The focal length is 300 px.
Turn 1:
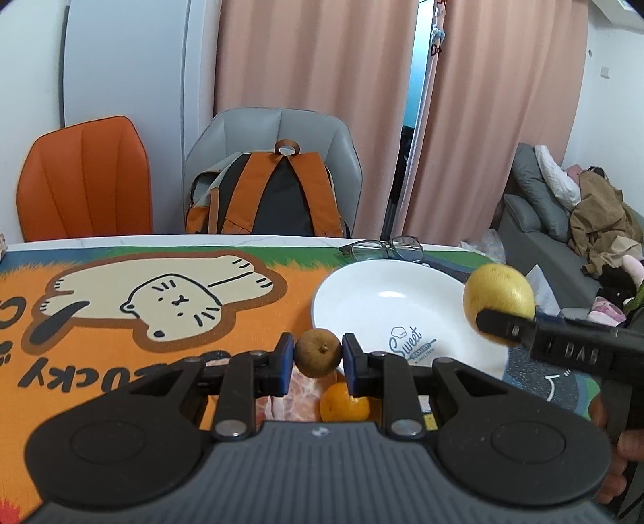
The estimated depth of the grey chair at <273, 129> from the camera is 0.758 m.
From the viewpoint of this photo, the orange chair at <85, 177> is 0.698 m away.
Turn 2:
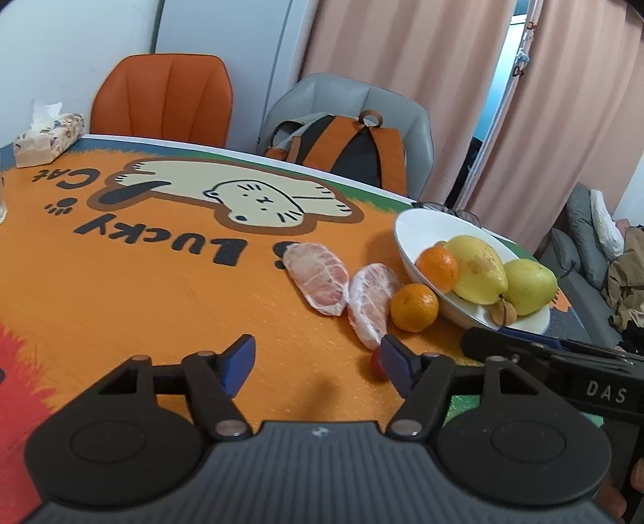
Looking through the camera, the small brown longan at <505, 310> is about 0.241 m away.
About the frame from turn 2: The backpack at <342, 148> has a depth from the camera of 0.677 m.
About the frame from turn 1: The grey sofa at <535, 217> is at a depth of 1.576 m.
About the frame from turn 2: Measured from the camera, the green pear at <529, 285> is 0.251 m away.
